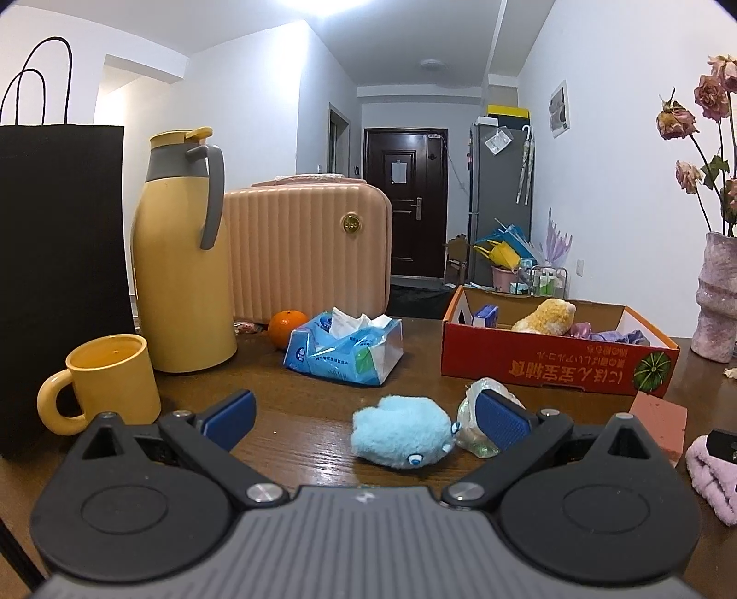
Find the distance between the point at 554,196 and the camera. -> 82.6 inches.
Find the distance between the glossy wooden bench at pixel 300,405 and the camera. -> 13.8 inches.
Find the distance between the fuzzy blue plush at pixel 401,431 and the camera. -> 10.2 inches.
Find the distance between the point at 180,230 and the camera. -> 14.0 inches.
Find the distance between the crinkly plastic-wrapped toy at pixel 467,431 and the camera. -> 10.6 inches.
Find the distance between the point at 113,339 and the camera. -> 12.1 inches.
